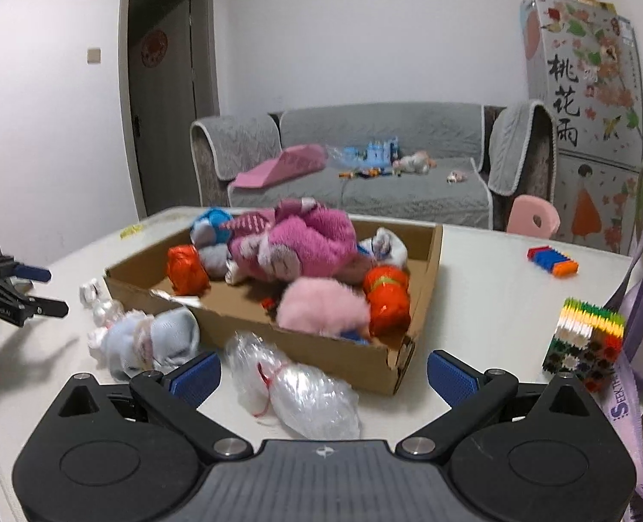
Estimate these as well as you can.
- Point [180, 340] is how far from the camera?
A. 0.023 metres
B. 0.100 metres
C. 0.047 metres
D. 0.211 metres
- D.
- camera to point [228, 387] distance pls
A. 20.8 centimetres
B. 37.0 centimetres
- A.
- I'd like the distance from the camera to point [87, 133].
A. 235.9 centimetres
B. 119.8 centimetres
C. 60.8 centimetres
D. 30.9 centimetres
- B.
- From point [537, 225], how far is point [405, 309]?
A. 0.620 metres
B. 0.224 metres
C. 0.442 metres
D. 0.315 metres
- A.
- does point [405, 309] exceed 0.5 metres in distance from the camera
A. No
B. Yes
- A.
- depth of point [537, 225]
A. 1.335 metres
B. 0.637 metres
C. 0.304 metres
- B.
